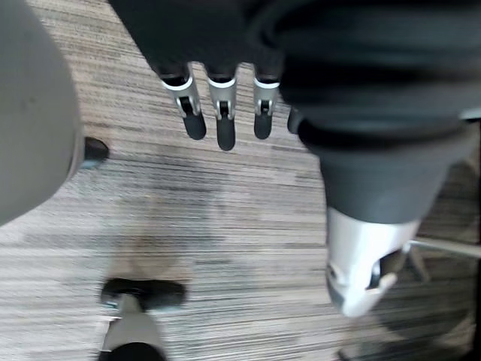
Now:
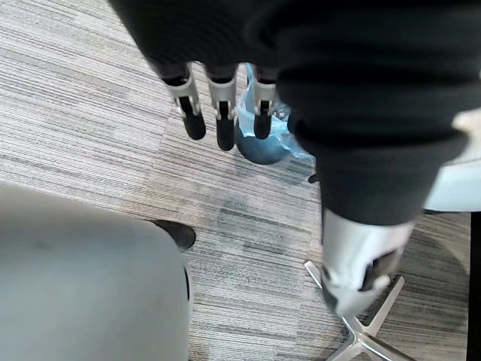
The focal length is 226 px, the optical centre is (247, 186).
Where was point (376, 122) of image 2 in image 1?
on the gripper
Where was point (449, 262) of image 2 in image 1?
[464, 168]
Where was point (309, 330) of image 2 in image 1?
hidden
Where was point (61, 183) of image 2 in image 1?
[131, 137]
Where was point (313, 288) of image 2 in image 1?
hidden
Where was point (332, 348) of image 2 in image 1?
hidden
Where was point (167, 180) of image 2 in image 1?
hidden
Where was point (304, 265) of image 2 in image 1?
hidden
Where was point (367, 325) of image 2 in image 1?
hidden
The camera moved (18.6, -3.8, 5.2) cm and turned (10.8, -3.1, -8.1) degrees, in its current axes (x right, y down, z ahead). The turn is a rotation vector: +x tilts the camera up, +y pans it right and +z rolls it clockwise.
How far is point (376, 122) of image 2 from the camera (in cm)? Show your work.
Match in image 1: it moves with the camera, so can't triangulate
Depth ≈ 4.8 cm
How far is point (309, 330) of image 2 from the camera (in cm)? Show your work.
Match in image 1: hidden, so can't triangulate
Depth ≈ 60.7 cm
